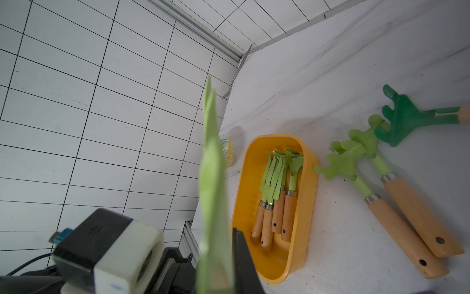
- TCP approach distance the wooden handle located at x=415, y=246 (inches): 2.4
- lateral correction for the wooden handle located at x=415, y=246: right
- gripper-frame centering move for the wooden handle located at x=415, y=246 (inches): 8.4 to the right, then 3.6 down
